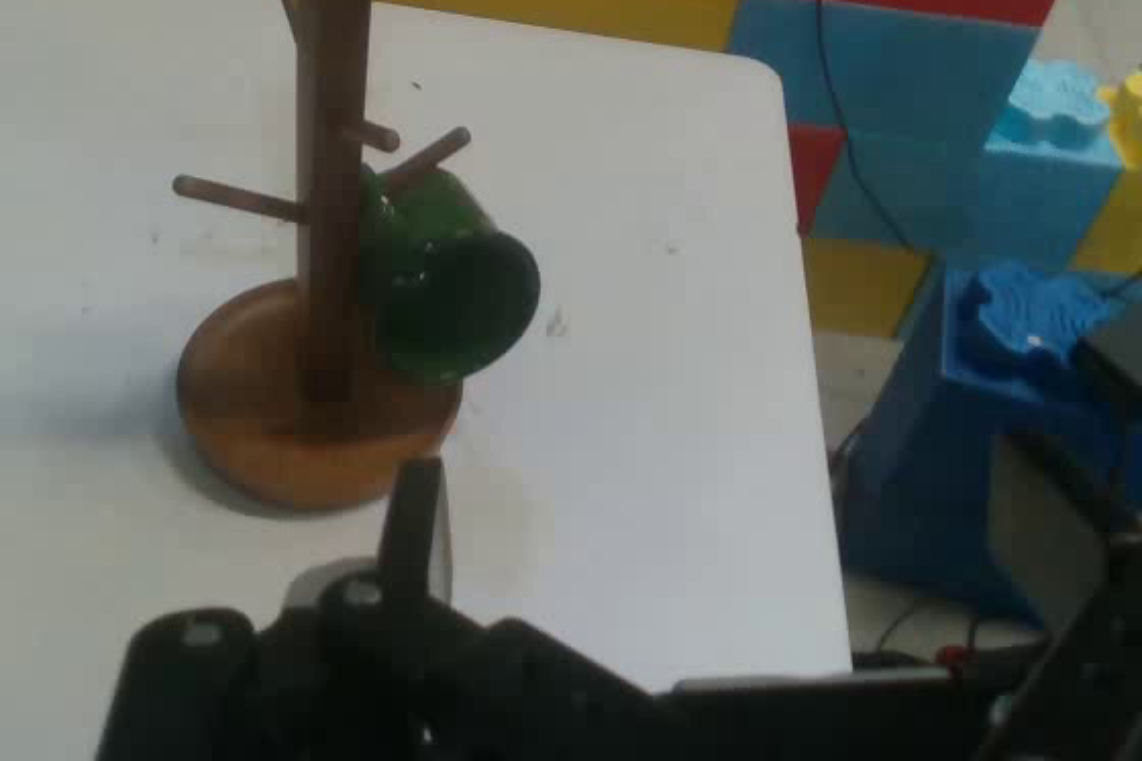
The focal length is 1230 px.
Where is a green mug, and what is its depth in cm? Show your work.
Pixel: (445, 282)
Opposite edges: (446, 381), (452, 175)
Span in pixels = √((452 - 446)² + (381 - 175)²) = 206 px
Physical span ≈ 10.3 cm
Depth = focal length · physical span / span in pixels = 1230 · 10.3 / 206 = 61.5 cm
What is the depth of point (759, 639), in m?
0.598
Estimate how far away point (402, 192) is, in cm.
59.7
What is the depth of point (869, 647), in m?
1.250
